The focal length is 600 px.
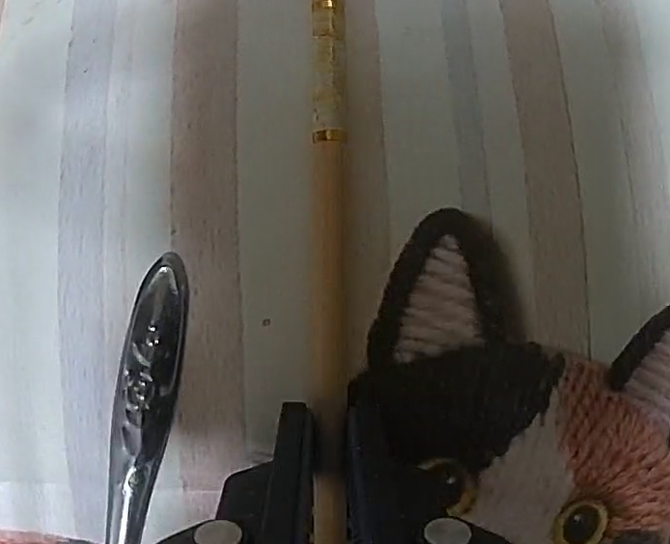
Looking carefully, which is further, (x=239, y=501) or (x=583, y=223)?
(x=583, y=223)

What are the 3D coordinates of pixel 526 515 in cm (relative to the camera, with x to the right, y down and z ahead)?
(4.5, 5.7, 12.5)

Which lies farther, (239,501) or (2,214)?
(2,214)

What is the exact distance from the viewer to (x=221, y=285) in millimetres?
128

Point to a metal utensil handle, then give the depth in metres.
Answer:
(152,382), 0.125 metres

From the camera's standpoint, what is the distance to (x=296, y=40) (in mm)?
132

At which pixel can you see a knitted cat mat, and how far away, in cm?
(552, 430), 12.7 cm

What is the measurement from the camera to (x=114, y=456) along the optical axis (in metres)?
0.124

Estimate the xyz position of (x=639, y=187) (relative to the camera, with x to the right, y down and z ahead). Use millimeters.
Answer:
(76, -21, 133)

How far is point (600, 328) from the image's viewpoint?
0.427ft

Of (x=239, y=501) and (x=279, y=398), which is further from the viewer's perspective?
(x=279, y=398)

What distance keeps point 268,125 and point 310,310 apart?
43mm

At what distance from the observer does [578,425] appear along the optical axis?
0.127 metres

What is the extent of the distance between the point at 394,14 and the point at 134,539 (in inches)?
5.50

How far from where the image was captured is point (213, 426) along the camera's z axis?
0.125m

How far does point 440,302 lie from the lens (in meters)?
0.129

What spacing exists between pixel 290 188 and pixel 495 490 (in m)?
0.083

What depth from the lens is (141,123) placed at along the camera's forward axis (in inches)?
5.09

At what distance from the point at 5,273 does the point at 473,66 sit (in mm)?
123
